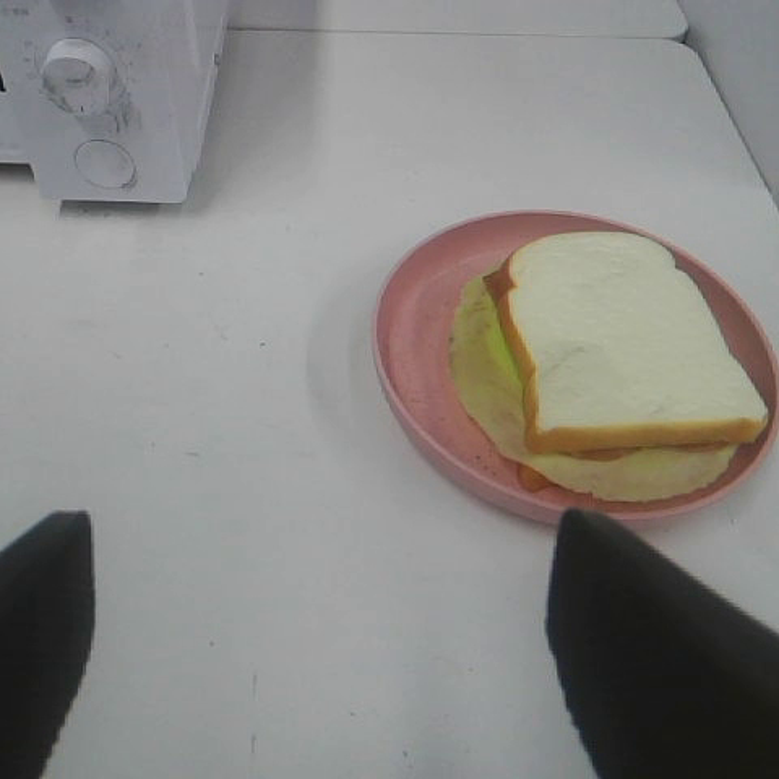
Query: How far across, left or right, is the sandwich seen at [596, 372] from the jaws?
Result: 13 cm to the right or so.
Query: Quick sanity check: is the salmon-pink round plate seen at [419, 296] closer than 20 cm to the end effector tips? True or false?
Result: False.
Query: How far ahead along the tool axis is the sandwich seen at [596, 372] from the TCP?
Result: Estimated 26 cm.
